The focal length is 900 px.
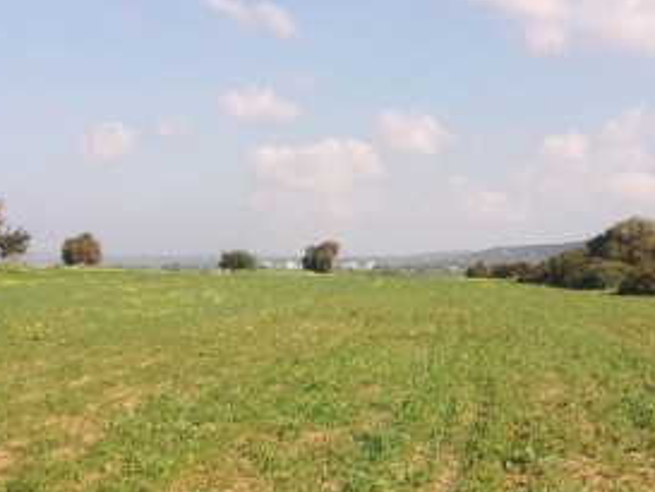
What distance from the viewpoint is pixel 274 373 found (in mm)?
24711

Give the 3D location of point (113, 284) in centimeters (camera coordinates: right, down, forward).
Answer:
(-1803, 321, 7670)

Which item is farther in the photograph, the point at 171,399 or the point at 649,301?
the point at 649,301

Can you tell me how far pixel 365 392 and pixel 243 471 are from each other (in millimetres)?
7802

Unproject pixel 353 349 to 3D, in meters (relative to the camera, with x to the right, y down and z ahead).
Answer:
(0.91, 3.48, 30.57)

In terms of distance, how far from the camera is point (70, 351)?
96.7ft

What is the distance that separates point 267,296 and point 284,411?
43.4 m

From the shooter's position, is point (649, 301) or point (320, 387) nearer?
point (320, 387)

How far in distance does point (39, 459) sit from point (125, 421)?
10.3 feet

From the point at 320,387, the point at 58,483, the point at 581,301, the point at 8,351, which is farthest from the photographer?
the point at 581,301

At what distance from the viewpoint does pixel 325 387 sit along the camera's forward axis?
875 inches

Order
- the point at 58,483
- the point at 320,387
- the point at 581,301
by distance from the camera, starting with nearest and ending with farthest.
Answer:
1. the point at 58,483
2. the point at 320,387
3. the point at 581,301

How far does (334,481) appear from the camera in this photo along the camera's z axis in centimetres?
1355

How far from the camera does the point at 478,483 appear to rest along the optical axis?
13.3 meters

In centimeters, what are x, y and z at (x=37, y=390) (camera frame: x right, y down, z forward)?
(-688, 340, 2173)

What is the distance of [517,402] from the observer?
20.3 metres

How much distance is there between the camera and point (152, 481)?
532 inches

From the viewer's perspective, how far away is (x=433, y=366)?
26.4m

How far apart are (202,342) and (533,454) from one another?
754 inches

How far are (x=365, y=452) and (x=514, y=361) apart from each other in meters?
13.2

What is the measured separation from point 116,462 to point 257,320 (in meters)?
27.3

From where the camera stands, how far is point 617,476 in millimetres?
13945

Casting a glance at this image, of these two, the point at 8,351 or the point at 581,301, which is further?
the point at 581,301
